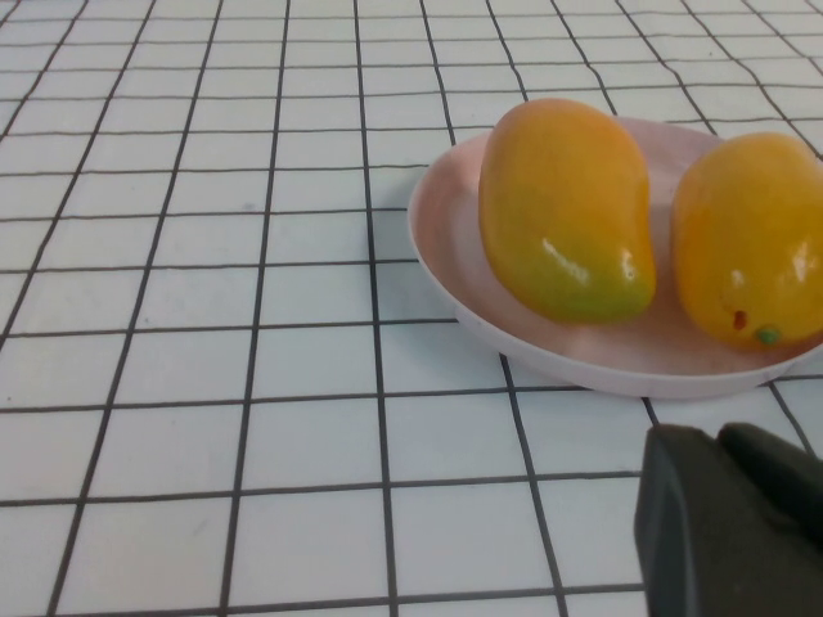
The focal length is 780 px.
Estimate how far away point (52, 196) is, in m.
0.379
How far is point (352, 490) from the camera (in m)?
0.256
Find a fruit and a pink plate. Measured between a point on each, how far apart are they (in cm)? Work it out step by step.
Fruit: at (563, 176), depth: about 29.0 cm
Pink plate: at (656, 354), depth: about 30.1 cm
Offset across the image: about 7.6 cm
Depth offset = 30.1 - 29.0 = 1.1 cm
Total distance = sqrt(offset across the image^2 + depth offset^2) = sqrt(7.6^2 + 1.1^2) = 7.7 cm
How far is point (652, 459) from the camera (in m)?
0.104
